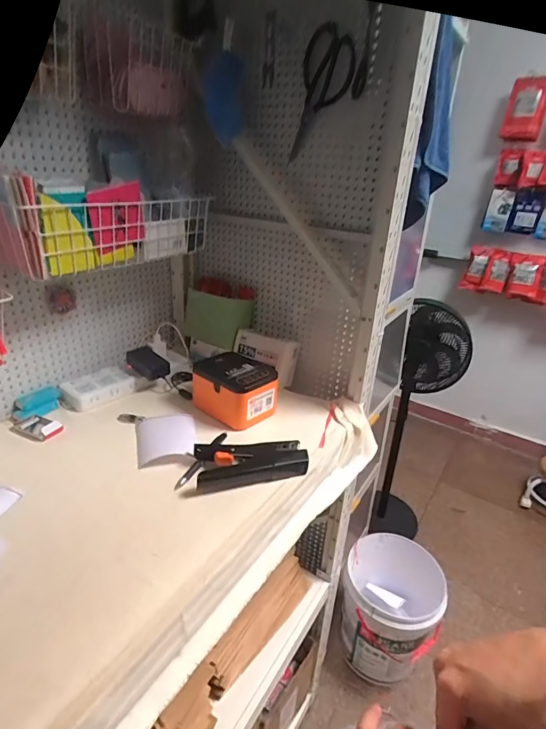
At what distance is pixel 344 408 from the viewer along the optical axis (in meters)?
0.800

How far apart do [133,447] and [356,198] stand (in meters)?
0.585

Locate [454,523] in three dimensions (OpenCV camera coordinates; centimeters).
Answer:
(91.9, 80.3, 207.9)

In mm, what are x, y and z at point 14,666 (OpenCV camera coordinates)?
(-236, 276, 375)

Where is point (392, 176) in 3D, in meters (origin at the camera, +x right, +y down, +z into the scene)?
(0.191, -0.301, 0.659)

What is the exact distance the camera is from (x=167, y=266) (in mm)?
953

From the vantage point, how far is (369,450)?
807 millimetres

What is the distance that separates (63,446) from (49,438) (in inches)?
1.28

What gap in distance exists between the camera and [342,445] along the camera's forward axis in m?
0.751

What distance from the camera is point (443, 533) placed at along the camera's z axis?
1.995 m

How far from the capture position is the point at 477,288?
2.473 m

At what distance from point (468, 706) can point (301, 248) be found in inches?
28.83

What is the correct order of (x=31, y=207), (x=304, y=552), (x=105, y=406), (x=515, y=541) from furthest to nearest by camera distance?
(x=515, y=541) → (x=304, y=552) → (x=105, y=406) → (x=31, y=207)

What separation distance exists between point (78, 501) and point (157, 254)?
0.443 m

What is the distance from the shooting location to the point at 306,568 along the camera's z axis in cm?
104.8

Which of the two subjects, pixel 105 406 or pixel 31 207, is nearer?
pixel 31 207

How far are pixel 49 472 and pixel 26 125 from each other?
0.535 metres

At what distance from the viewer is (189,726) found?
0.705 m

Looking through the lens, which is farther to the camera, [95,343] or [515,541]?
[515,541]

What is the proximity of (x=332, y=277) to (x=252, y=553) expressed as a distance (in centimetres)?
50.7

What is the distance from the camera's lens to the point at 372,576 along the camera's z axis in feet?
4.899

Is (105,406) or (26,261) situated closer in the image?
(26,261)

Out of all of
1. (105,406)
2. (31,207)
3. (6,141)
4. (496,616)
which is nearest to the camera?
(31,207)
